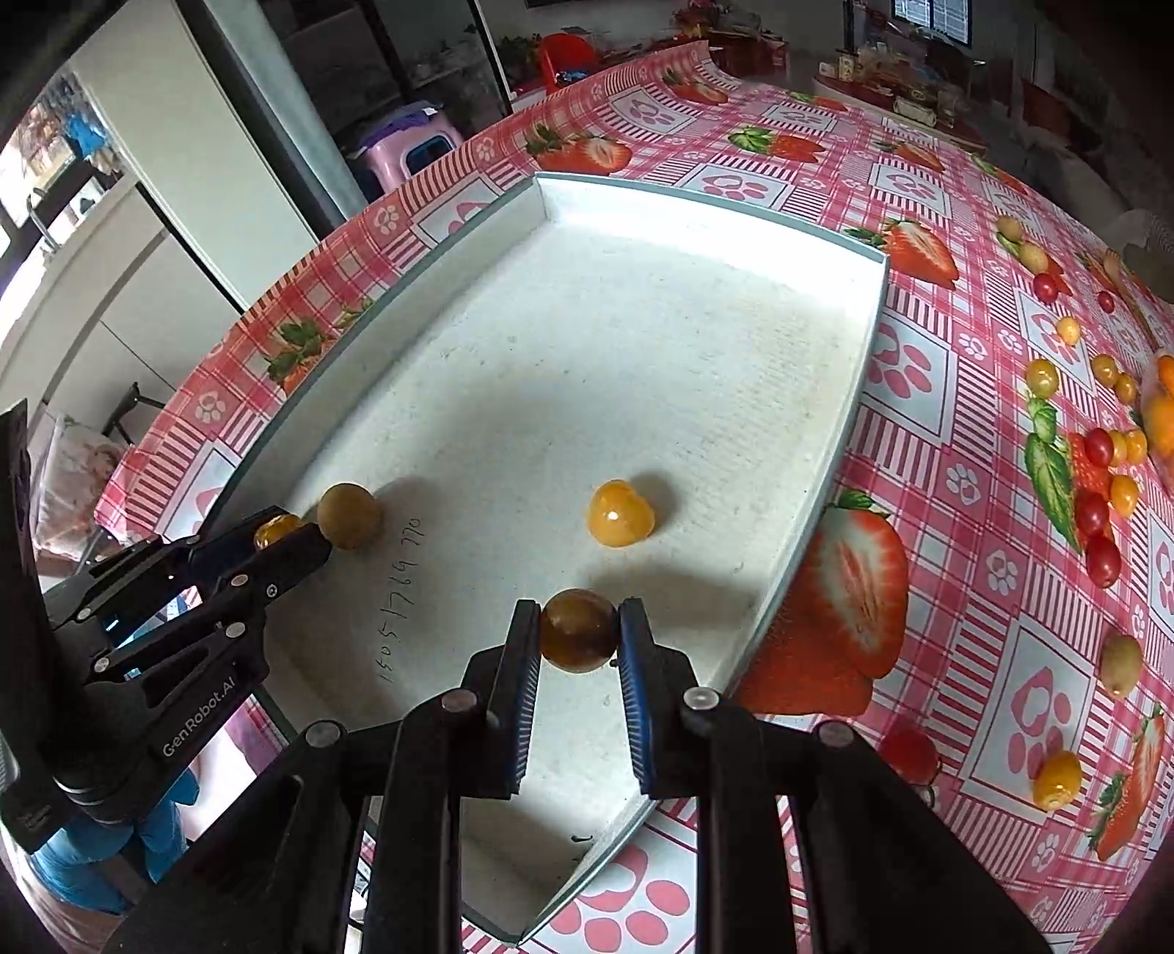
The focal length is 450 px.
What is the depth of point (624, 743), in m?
0.125
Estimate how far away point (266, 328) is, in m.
0.194
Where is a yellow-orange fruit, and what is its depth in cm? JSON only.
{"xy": [621, 514], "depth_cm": 13.6}
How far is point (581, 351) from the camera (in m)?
0.191
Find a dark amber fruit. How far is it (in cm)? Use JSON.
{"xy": [578, 632], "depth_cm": 11.1}
